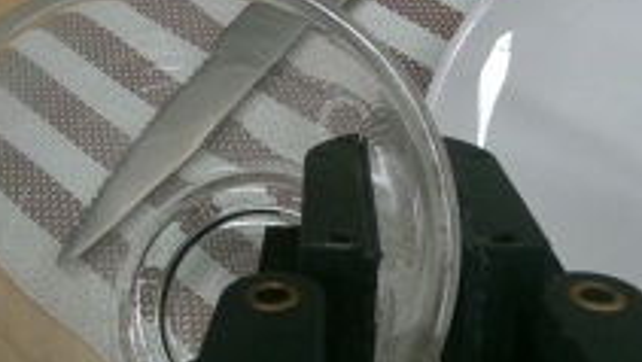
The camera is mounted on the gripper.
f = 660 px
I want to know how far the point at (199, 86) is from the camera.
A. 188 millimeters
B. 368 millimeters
A. 188 millimeters
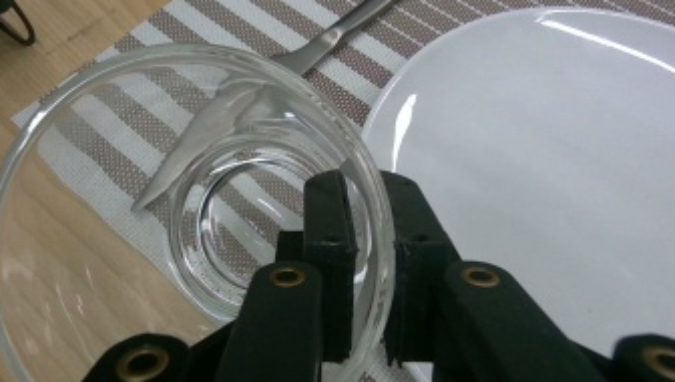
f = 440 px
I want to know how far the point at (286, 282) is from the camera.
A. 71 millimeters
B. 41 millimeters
A. 71 millimeters
